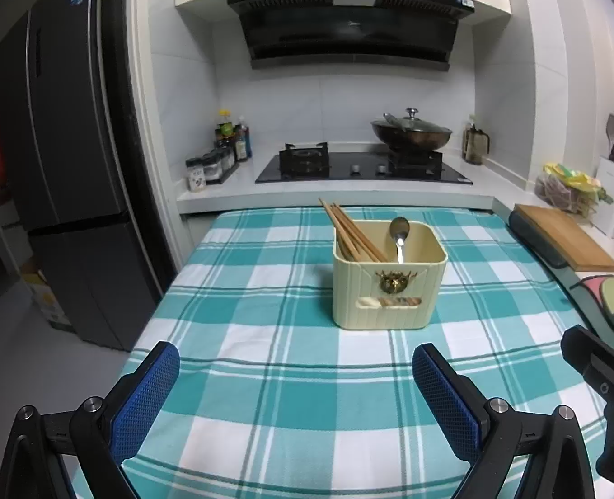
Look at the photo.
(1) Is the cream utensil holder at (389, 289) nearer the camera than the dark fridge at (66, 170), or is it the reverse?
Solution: cream utensil holder
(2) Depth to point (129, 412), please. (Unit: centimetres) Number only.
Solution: 6.1
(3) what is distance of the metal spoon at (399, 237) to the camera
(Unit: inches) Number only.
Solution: 17.4
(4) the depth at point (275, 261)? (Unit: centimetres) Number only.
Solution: 58.4
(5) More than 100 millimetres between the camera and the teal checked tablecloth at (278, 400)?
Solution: Yes
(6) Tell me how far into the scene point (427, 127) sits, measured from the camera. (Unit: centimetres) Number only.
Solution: 86.5
